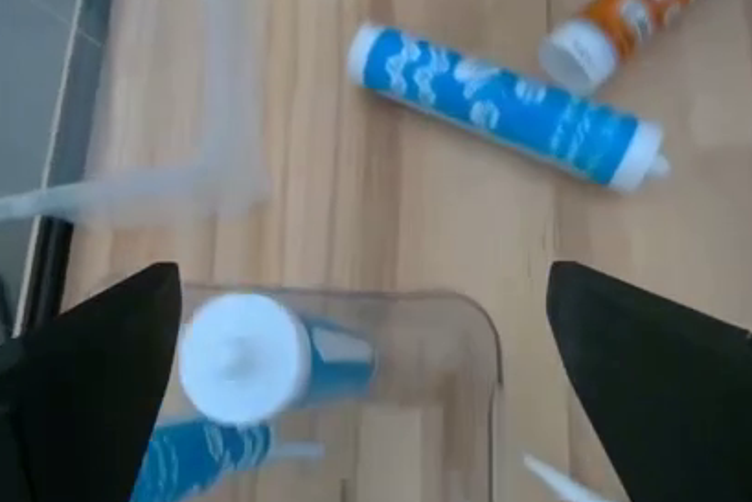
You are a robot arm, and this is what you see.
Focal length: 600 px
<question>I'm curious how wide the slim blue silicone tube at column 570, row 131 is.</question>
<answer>4.4 centimeters.</answer>
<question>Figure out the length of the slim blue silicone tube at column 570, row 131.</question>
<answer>22.9 centimeters.</answer>
